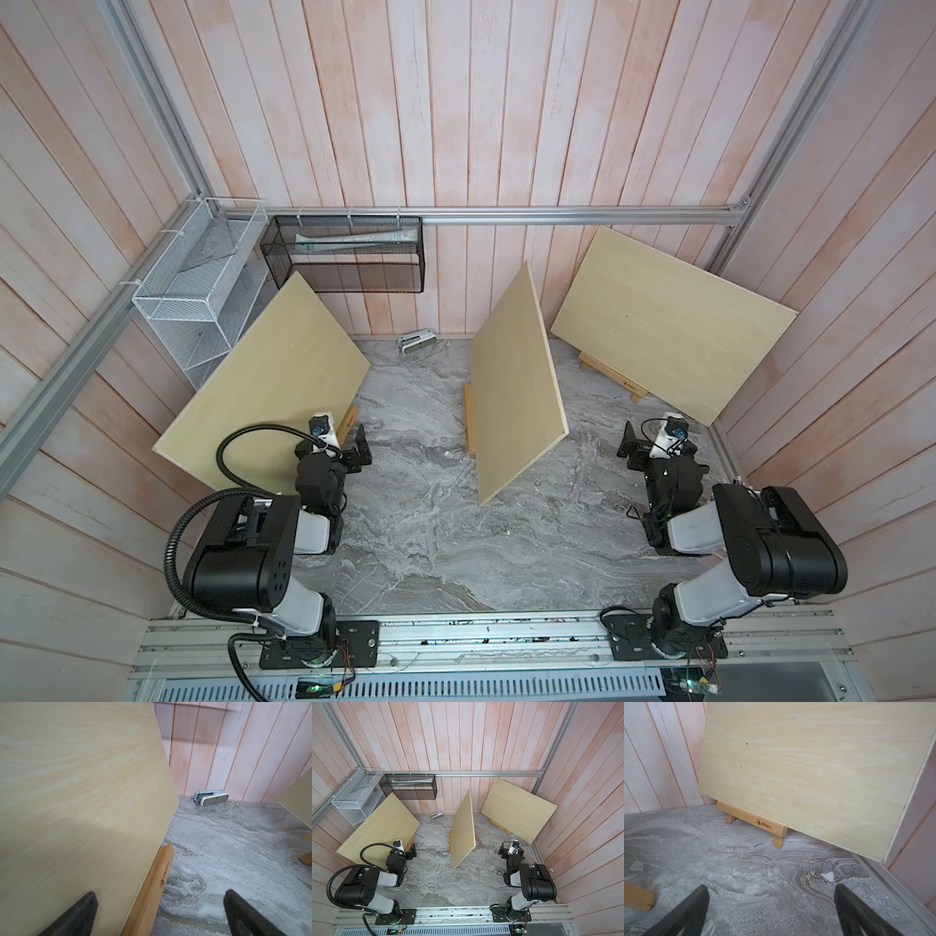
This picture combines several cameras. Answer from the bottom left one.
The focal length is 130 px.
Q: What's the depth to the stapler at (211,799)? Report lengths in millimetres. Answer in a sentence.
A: The stapler at (211,799) has a depth from the camera of 378 mm.
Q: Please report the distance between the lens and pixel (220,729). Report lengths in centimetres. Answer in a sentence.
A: From the lens, pixel (220,729) is about 37.0 cm away.
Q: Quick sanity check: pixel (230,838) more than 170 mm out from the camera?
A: yes
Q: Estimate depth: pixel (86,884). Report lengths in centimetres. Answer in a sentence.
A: From the lens, pixel (86,884) is about 9.3 cm away.
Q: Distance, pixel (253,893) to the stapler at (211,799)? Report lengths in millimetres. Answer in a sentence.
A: A straight line from pixel (253,893) to the stapler at (211,799) would be 244 mm long.
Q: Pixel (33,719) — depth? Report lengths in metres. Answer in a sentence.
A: The camera is separated from pixel (33,719) by 0.077 m.
